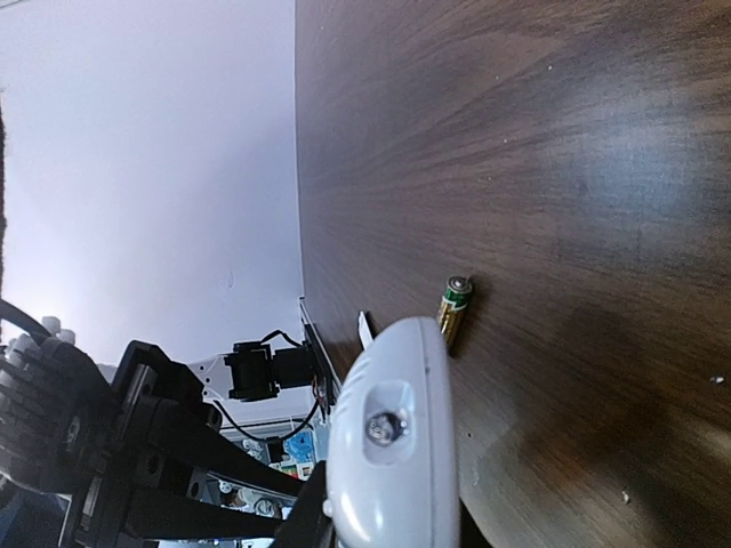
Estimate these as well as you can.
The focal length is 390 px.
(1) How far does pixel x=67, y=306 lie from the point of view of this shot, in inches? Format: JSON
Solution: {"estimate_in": 25.0}
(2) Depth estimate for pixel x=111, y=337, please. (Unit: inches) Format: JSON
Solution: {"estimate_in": 26.6}
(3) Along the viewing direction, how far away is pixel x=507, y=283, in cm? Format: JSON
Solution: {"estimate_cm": 12.3}
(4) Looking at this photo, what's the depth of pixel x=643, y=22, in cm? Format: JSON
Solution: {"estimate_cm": 5.7}
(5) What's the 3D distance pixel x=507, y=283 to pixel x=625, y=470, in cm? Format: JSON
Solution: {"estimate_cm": 7.0}
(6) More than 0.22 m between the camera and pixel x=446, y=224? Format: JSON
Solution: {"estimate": false}
